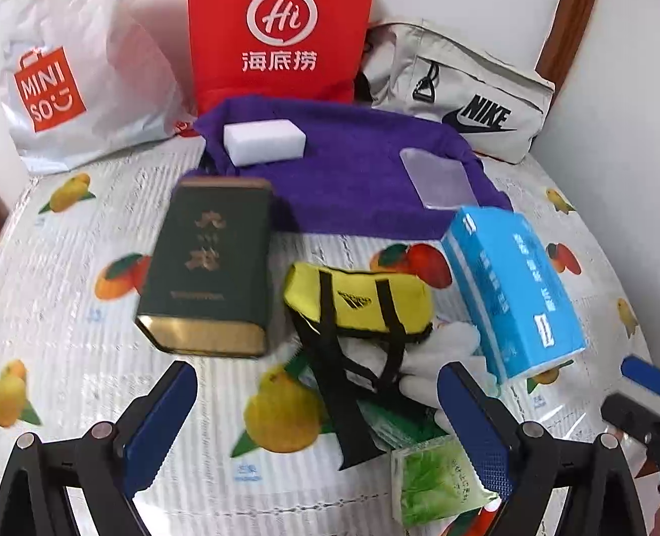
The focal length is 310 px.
The distance from the camera to the blue tissue pack at (510,286) comes out to 8.5 in.
In terms of distance to the camera, between the grey Nike bag at (460,95) and the green tissue packet at (435,481) the larger belongs to the grey Nike bag.
Between the red paper bag at (281,24) and the dark green tin at (210,271), the object deeper in the scene is the red paper bag.
The distance between the lens and pixel (384,289) is 9.3 in.
The distance between the lens and the purple towel at (354,165) is 13.9 in.
The estimated depth of the white sponge block at (265,143) from the camera is 12.1 in.
